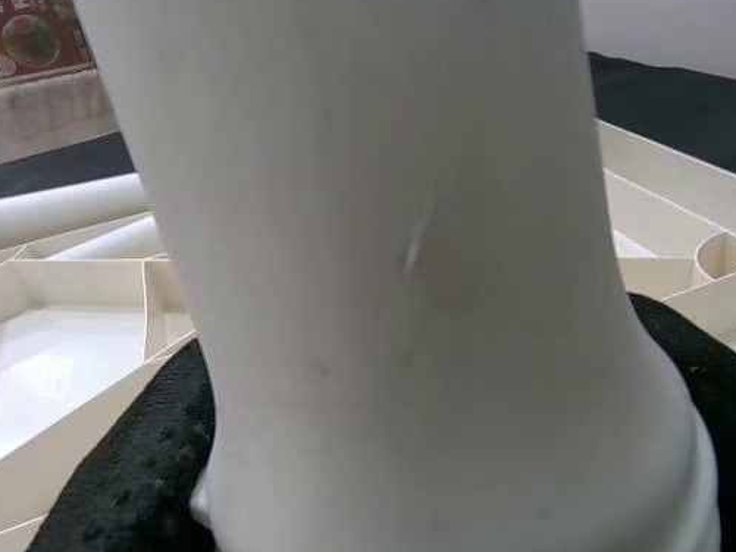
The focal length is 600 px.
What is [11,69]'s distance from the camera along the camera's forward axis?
3.584 ft

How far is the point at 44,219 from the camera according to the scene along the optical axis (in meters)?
0.40

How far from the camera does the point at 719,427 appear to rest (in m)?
0.06

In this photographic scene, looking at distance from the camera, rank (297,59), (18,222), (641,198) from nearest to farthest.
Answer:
1. (297,59)
2. (641,198)
3. (18,222)

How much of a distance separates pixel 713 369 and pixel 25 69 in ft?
4.19

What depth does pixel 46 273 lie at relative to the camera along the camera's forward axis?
377 mm

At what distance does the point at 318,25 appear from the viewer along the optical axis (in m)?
0.05

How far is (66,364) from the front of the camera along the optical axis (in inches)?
12.69

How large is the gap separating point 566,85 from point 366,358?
0.03 meters

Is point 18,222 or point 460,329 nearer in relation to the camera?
point 460,329

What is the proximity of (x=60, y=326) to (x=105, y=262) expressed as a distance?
0.04 metres

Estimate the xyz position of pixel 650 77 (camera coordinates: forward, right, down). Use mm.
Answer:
(582, 279, -197)

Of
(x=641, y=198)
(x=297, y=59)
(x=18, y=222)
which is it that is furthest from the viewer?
(x=18, y=222)

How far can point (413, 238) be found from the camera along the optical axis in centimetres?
5.6

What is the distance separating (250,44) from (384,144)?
0.047ft

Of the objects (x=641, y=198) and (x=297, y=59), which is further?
(x=641, y=198)

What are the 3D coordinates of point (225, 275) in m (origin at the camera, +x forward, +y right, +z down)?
(0.061, -0.014, 0.000)

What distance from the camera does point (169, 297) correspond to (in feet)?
1.12

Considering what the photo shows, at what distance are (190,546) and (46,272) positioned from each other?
36.5 centimetres

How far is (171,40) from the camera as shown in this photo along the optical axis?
54 mm

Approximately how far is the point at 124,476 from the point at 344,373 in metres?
0.02

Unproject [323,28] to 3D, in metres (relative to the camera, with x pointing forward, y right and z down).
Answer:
(0.051, -0.004, -0.021)
